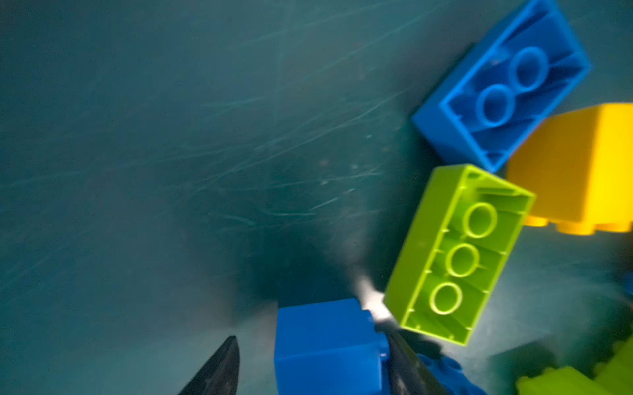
From the camera's view, would pushing the lime brick at (455, 256) on its right side make it slide toward the blue brick at (329, 345)?
yes
To drag a selection box from the center of the lime brick at (455, 256) to the center of the blue brick at (329, 345) in top-origin pixel coordinates, would the y displacement be negative or positive?
positive
If a level laser beam moves downward across the image from its top, which of the lime brick at (455, 256) or the blue brick at (329, 345) does it cross first?
the lime brick
If the lime brick at (455, 256) and the blue brick at (329, 345) traded places in a tray, with the blue brick at (329, 345) moving to where the lime brick at (455, 256) is, which way in the image would the blue brick at (329, 345) move, right or left?
right
